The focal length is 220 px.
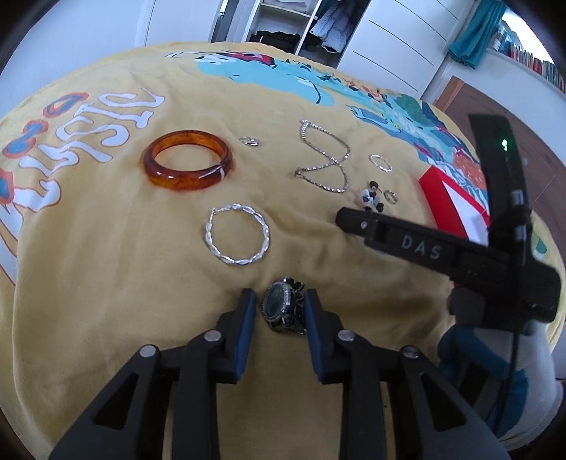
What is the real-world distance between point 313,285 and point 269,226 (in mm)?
46

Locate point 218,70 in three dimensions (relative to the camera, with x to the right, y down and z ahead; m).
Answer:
(-0.123, -0.337, 0.328)

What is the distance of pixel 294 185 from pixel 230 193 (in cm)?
5.7

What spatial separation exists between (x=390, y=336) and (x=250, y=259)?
10.2cm

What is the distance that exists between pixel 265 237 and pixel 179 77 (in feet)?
1.108

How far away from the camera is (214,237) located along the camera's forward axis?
11.9cm

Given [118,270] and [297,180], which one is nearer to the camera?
[118,270]

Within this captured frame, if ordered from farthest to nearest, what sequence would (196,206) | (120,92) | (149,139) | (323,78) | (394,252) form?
(323,78)
(120,92)
(149,139)
(196,206)
(394,252)

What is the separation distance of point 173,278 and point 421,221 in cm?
25.5

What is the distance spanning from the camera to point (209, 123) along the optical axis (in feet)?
0.639

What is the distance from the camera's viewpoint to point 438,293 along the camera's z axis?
0.153 meters

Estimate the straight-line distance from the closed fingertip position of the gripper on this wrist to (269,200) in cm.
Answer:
6.6

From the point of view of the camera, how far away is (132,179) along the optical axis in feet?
0.397

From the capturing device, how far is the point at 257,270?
0.383 ft

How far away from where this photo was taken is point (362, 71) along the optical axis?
3.627 feet

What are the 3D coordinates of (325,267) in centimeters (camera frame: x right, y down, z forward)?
(2.9, 1.8, 13.4)

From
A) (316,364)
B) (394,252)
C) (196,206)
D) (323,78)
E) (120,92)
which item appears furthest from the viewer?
(323,78)

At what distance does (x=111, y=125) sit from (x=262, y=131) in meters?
0.166

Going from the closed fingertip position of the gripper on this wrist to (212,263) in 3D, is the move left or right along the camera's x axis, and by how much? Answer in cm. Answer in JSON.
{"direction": "left", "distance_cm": 3.5}

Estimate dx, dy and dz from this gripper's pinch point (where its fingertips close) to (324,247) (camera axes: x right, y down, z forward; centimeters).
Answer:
(3.0, -2.9, 1.2)

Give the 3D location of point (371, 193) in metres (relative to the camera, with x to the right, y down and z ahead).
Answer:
(0.095, -0.047, 0.209)

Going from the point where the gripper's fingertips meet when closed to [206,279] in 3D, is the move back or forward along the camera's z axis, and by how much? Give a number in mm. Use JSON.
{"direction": "back", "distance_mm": 27}

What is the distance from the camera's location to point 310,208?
0.535 feet

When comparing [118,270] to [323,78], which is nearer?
[118,270]

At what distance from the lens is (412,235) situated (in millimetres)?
96

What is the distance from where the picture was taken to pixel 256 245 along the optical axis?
127mm

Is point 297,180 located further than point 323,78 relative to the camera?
No
